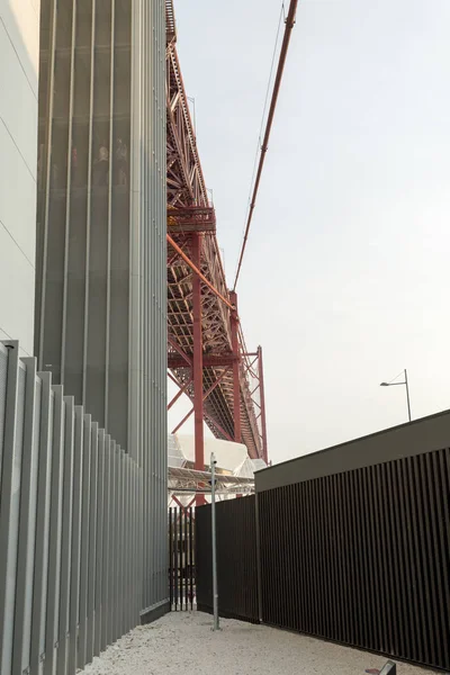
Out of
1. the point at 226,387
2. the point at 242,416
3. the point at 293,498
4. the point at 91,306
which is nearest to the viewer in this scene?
the point at 293,498

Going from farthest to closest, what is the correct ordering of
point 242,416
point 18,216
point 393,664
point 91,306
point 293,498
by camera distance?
point 242,416 → point 91,306 → point 293,498 → point 18,216 → point 393,664

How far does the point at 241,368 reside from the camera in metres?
68.5

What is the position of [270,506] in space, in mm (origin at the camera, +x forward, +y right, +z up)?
(16719, 1035, -3847)

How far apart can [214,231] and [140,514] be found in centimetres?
2264

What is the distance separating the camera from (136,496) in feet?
51.8

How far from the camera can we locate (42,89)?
19.5 m

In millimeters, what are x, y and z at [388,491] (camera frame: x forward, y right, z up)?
(11258, 2504, -2349)

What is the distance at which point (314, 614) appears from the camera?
1393 centimetres

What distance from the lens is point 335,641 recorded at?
42.3 feet

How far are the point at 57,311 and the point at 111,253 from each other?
2.01 meters

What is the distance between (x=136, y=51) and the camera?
65.1 feet

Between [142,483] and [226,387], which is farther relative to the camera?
[226,387]

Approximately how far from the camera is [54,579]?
698cm

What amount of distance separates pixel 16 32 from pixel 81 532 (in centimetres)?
710

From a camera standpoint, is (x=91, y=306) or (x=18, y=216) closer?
(x=18, y=216)

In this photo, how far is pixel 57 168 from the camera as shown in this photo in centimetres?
1920

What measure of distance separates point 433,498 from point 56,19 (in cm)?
1621

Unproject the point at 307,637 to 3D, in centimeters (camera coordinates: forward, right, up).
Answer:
(1417, 159, -577)

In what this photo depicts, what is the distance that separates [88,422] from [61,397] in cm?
188

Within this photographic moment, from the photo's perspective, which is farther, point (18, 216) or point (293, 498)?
point (293, 498)

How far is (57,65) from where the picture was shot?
1953 cm

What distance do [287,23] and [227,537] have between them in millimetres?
13063
